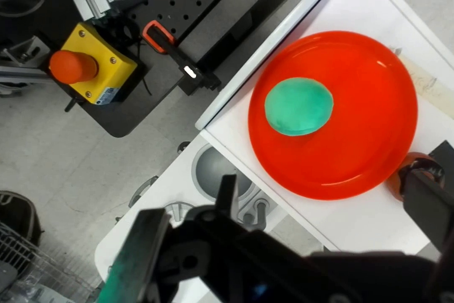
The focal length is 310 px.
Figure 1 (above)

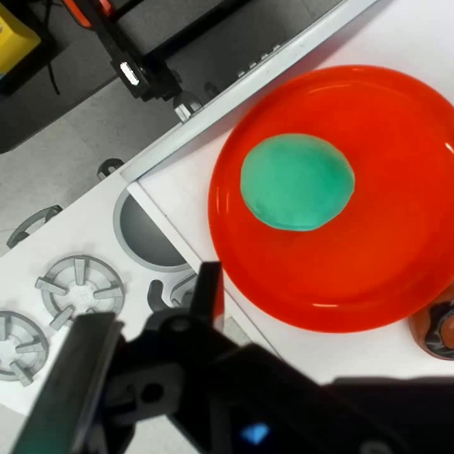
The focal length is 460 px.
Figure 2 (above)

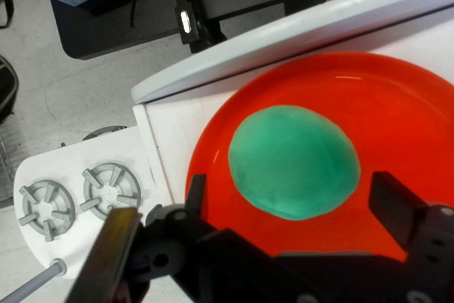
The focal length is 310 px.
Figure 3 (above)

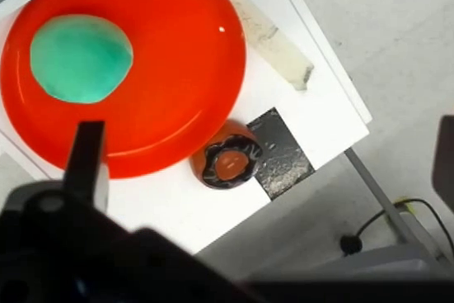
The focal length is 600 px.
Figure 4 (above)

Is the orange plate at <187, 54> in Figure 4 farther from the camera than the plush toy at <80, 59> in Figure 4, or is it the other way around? The orange plate, by depth.
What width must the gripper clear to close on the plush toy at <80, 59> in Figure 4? Just about 6.8 cm.
